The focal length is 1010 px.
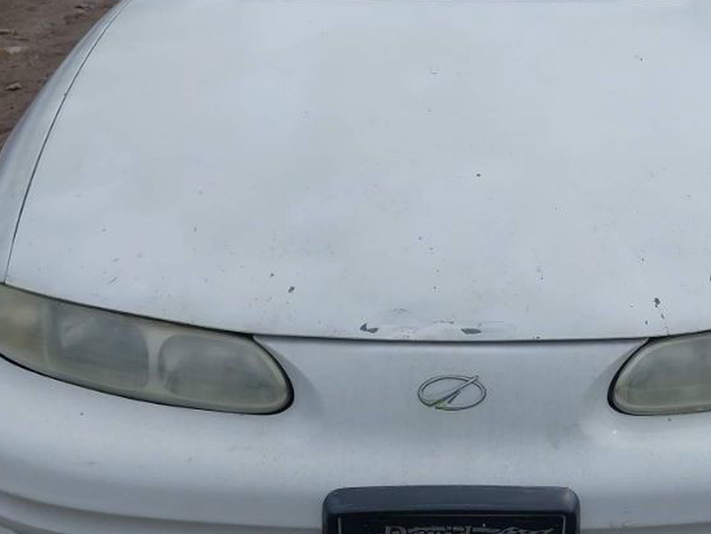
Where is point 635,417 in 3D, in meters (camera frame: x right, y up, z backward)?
(0.43, -0.23, -1.55)

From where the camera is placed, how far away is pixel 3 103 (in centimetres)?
507

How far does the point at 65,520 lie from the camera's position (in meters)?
1.66

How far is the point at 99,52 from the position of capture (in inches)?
92.4

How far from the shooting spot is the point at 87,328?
168cm

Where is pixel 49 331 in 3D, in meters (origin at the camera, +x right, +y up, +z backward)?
(-0.50, -0.10, -1.71)

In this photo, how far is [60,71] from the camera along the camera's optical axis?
239 centimetres

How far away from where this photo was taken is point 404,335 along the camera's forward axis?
1529mm

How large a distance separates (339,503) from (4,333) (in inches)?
25.7

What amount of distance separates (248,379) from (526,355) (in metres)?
0.43

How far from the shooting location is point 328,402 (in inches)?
61.0

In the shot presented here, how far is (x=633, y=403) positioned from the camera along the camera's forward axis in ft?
5.11

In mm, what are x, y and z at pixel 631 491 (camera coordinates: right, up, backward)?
(413, -334, -1507)

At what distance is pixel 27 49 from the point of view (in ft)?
19.3

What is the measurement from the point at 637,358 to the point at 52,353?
3.09ft
